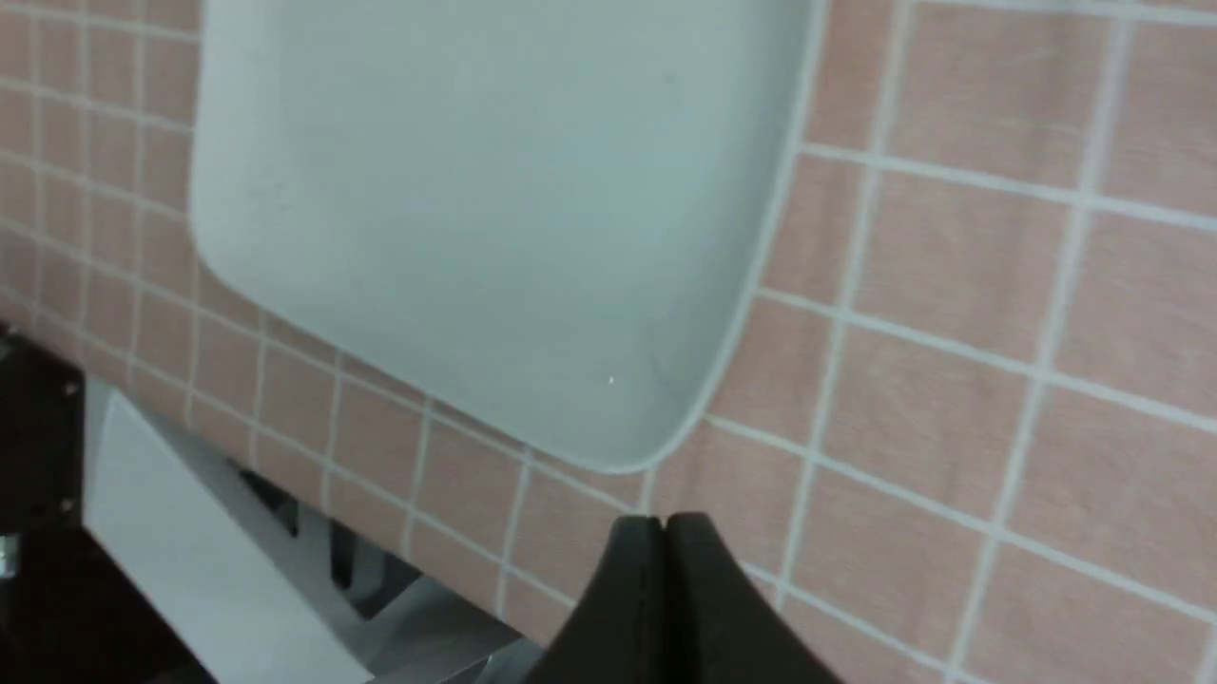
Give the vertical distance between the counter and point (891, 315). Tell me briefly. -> It's 0.0 centimetres up.
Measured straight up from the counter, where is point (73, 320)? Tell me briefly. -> It's 2.0 centimetres up.
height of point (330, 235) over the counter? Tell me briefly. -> Its height is 1.8 centimetres.
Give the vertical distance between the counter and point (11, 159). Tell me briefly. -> Its height is 2.7 centimetres.
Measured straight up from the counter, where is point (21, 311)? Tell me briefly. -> Its height is 2.5 centimetres.
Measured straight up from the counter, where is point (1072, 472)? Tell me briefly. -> Its height is 0.0 centimetres.
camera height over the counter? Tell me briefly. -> The camera is at 23.0 centimetres.
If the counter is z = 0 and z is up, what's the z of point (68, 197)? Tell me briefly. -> Its height is 2.3 centimetres.
